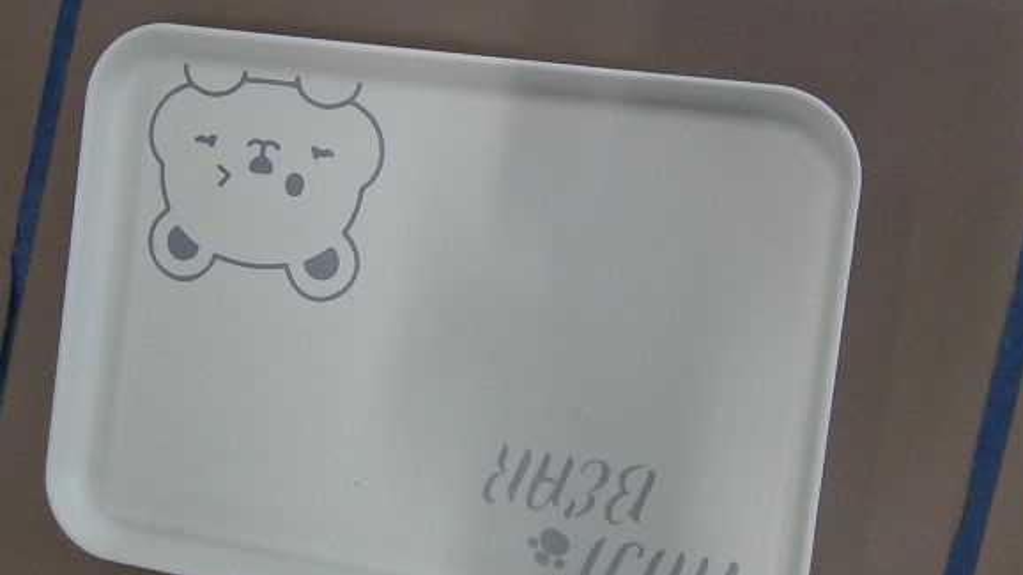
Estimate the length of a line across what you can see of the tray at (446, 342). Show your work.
Real size ≈ 30.9 cm
Edge pixels: (66, 303), (831, 385)
Size in pixels = sqrt((831 - 66)^2 + (385 - 303)^2) = 769 px
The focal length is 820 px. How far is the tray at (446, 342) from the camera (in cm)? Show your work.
Distance from the camera = focal length * real size / size in pixels = 820 * 30.9 / 769 = 32.9 cm
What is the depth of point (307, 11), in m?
0.33
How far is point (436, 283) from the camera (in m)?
0.33
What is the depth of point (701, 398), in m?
0.31
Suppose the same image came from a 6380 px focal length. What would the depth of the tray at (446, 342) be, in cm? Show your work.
Distance from the camera = focal length * real size / size in pixels = 6380 * 30.9 / 769 = 256.4 cm
